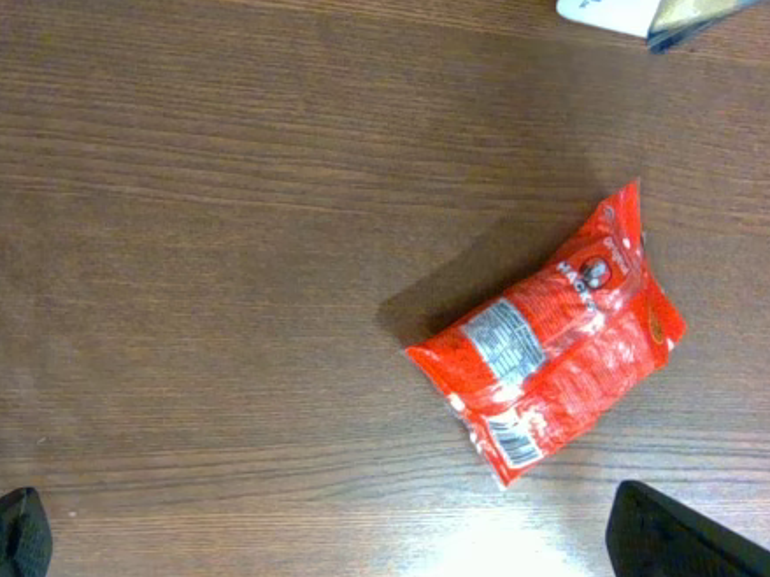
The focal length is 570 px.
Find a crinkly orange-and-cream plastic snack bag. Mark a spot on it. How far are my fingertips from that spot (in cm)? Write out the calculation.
Where the fingertips would meet: at (328, 517), depth ≈ 9.5 cm
Crinkly orange-and-cream plastic snack bag: at (532, 365), depth ≈ 31.2 cm
Ahead = object depth − fingertip depth = 31.2 − 9.5 = 21.7 cm
Right of the fingertips ≈ 10.9 cm
Down from the fingertips ≈ -0.6 cm
Straight-line distance = √(ahead² + right² + down²) = √(21.7² + 10.9² + (-0.6)²) = 24.3 cm
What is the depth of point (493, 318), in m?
0.309
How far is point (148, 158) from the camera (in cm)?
30.0
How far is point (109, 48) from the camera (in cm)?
29.0
